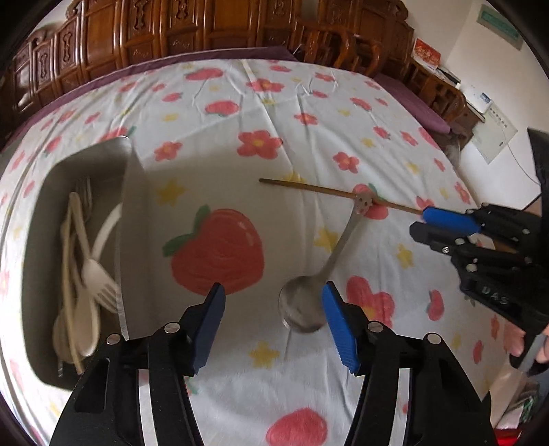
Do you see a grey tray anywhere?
Yep
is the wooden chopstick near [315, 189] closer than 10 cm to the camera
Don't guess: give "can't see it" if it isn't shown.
Nope
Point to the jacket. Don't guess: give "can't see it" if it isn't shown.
can't see it
